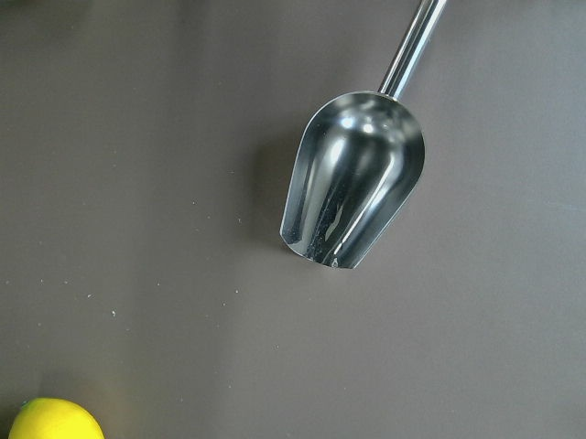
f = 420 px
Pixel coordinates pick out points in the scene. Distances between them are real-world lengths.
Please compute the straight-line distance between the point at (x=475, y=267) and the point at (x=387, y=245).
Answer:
3.1 inches
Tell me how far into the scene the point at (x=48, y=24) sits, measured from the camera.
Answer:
14.7 inches
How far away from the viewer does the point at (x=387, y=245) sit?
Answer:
14.6 inches
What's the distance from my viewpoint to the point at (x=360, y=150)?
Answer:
13.7 inches
